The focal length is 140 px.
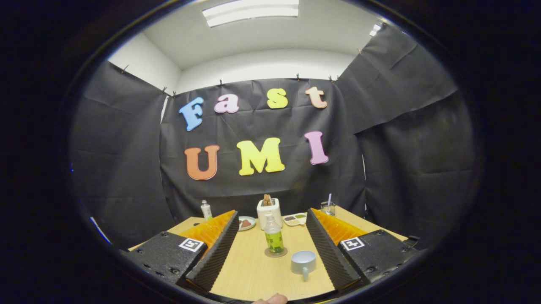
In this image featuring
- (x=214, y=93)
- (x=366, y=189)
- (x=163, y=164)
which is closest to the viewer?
(x=163, y=164)

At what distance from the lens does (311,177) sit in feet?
3.25

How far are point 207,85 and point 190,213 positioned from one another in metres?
1.53

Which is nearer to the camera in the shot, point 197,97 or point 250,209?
point 250,209

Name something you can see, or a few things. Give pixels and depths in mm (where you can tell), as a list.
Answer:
- juice bottle (273, 238): 379 mm
- cup (303, 261)

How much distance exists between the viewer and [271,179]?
967 mm

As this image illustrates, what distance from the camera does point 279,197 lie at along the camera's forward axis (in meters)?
0.94

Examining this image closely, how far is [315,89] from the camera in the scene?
3.985 feet

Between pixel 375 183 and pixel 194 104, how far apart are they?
1.81 m

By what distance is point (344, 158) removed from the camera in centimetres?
104.4

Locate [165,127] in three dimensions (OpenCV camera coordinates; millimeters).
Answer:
(-996, -289, 912)

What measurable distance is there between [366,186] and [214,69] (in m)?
2.37

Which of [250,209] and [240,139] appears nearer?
[250,209]

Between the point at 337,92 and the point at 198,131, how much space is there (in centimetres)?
143.6

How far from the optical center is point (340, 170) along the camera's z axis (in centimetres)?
102.5

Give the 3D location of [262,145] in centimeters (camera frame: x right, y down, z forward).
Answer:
(-9.2, -8.6, 103.6)

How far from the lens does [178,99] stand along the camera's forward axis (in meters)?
1.04

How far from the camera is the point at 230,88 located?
1.15 m
